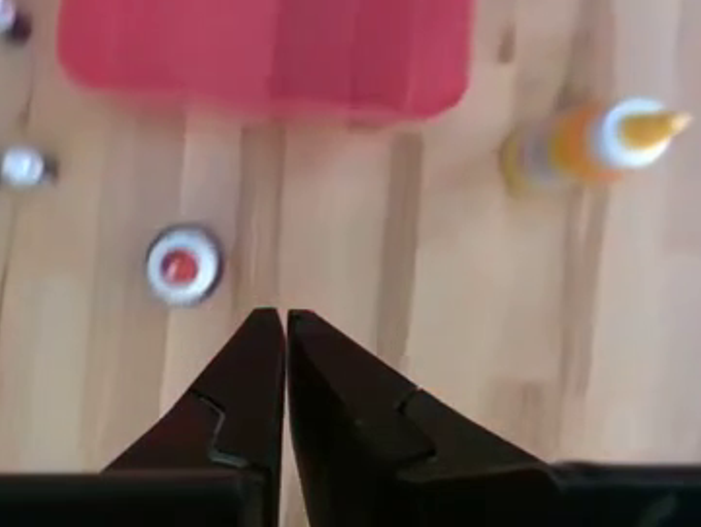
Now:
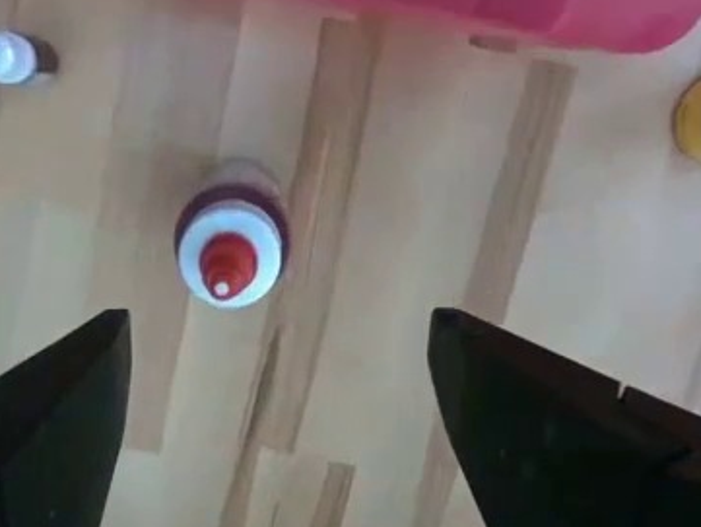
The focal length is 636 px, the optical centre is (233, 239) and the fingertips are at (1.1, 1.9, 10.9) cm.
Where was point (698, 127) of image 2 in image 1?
[513, 167]
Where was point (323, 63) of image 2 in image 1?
[246, 156]
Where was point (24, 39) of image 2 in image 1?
[36, 153]
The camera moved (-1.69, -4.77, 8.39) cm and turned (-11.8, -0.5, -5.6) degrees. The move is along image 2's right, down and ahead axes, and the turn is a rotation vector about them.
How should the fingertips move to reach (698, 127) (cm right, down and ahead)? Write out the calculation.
Same point in image 1: (513, 167)
Lens distortion: small
Corrected for the turn = (513, 167) rotated by (11.8, 0.5, 5.6) degrees = (544, 59)
Parallax in x = 544 - 698 = -154 px
Pixels from centre = 544 - 233 = 311 px
Depth = (focal length * move right - pixels from centre * move ahead) / parallax = (636 * (-1.69) - 311 * 8.39) / (-154) = (-1074.84 - 2609.29) / (-154) = -3684.13 / (-154) = 23.9 cm
Right of the camera: about 17.7 cm
Down from the camera: about -4.3 cm
Offset = (right, down, depth) - fingertips = (17.7, -4.3, 23.9) - (1.1, 1.9, 10.9) = (16.6, -6.2, 13.0) cm
Is that point where the fingertips would close? no
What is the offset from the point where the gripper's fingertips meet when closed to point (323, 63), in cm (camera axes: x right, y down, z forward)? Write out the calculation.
Same point in image 1: (246, 156)
Lens distortion: small
Corrected for the turn = (246, 156) rotated by (11.8, 0.5, 5.6) degrees = (267, 19)
Parallax in x = 267 - 323 = -56 px
Pixels from centre = 267 - 233 = 34 px
Depth = (focal length * move right - pixels from centre * move ahead) / parallax = (636 * (-1.69) - 34 * 8.39) / (-56) = (-1074.84 - 285.26) / (-56) = -1360.1 / (-56) = 24.3 cm
Right of the camera = (x - centre x) * depth / focal length = (323 - 233) * 24.3 / 636 = 3.4 cm
Down from the camera = (y - centre y) * depth / focal length = (63 - 239) * 24.3 / 636 = -6.7 cm
Offset = (right, down, depth) - fingertips = (3.4, -6.7, 24.3) - (1.1, 1.9, 10.9) = (2.3, -8.6, 13.4) cm
Is that point where the fingertips would close? no
